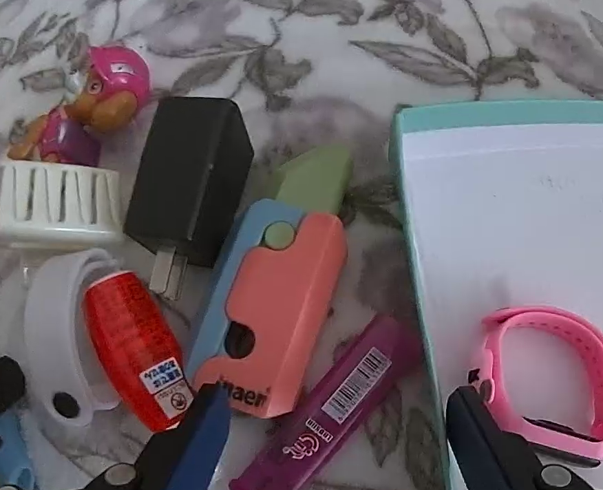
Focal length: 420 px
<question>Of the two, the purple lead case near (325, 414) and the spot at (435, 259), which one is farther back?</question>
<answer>the spot at (435, 259)</answer>
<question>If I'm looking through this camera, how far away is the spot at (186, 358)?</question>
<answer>around 13.1 centimetres</answer>
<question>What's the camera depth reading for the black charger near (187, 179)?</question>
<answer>around 13.2 centimetres</answer>
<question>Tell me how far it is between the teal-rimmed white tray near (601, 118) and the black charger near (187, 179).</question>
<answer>around 16.8 centimetres</answer>
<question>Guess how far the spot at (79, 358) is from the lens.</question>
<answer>around 11.7 centimetres</answer>
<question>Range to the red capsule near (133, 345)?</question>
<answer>around 12.6 centimetres</answer>
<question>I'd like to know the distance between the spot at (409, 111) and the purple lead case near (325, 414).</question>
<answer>around 10.5 centimetres</answer>
